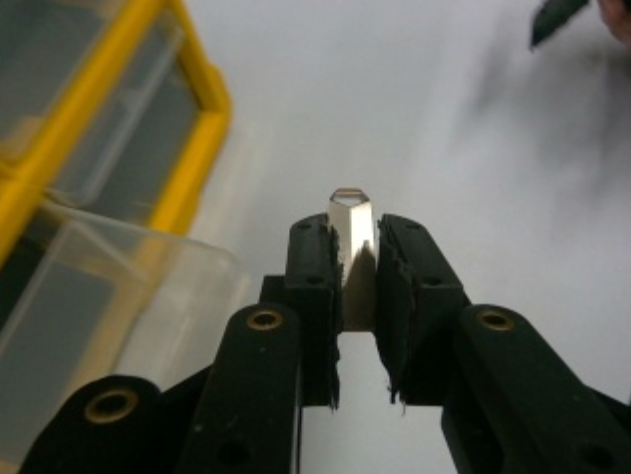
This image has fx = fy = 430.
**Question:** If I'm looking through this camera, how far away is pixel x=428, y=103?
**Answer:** In camera coordinates, pixel x=428, y=103 has a depth of 31.4cm.

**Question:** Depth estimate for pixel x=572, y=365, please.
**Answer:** In this image, the depth of pixel x=572, y=365 is roughly 23.0cm.

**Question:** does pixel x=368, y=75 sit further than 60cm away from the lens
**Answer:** no

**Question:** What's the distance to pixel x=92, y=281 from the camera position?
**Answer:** In this image, the depth of pixel x=92, y=281 is roughly 20.3cm.

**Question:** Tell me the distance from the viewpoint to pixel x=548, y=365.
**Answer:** The distance between the lens and pixel x=548, y=365 is 6.1cm.

